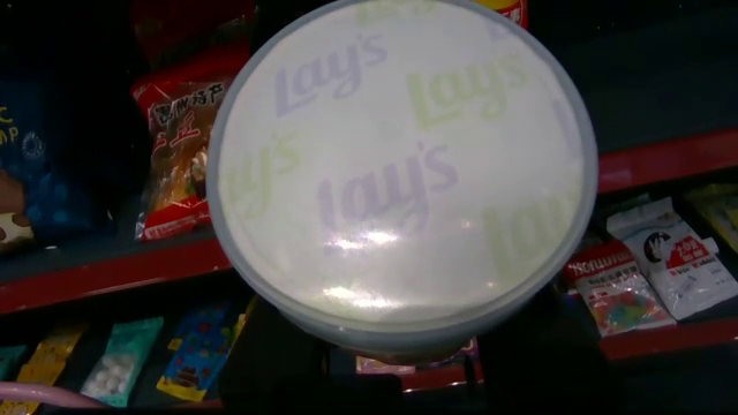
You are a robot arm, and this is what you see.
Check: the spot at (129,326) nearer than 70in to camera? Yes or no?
yes

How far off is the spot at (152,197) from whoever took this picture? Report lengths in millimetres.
495mm

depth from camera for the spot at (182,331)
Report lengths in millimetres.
891mm

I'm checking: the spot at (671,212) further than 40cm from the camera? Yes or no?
yes

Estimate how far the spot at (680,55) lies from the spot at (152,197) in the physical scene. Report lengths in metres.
0.735m

